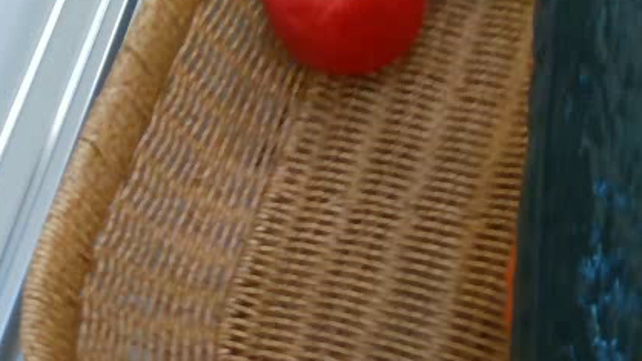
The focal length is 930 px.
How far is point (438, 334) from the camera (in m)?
0.383
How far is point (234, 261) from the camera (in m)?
0.411
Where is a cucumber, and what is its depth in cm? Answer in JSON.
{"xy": [607, 292], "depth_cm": 14.2}
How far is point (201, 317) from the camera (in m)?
0.400
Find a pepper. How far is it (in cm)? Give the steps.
Location: (341, 5)
Edges: (266, 14), (424, 14)
Size in pixels = 424 - 266 = 158 px
Physical size ≈ 7.1 cm
Depth = focal length · physical size / size in pixels = 930 · 7.1 / 158 = 41.8 cm
